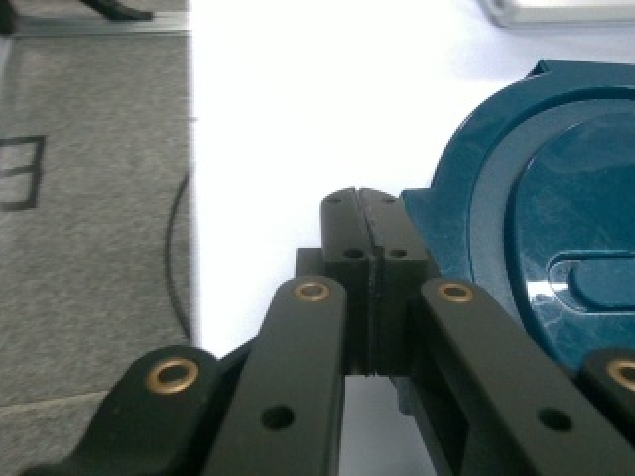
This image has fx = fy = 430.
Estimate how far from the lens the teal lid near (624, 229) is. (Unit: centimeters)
10.8 centimeters from the camera.
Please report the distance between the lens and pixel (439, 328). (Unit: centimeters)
7.0 centimeters or so.
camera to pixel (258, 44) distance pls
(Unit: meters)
It's 0.221 meters away.
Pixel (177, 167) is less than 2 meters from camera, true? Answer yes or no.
yes
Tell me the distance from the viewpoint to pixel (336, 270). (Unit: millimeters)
The depth is 86 millimeters.
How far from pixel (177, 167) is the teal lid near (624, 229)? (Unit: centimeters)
About 101.9 centimeters apart.
